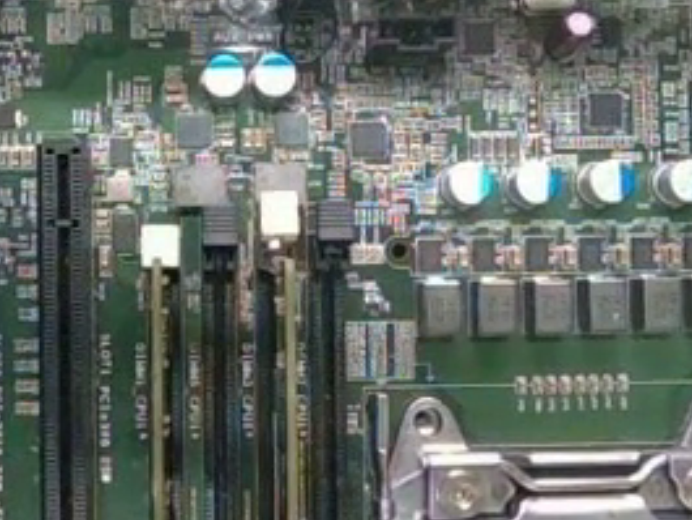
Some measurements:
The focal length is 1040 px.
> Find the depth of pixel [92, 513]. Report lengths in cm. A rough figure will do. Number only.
19
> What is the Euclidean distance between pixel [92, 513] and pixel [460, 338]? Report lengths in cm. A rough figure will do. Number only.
8
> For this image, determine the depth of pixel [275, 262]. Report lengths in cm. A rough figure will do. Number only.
19
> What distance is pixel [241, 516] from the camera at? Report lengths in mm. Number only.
195
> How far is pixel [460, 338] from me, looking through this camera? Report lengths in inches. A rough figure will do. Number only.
8
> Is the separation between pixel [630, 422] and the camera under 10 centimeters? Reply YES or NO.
NO
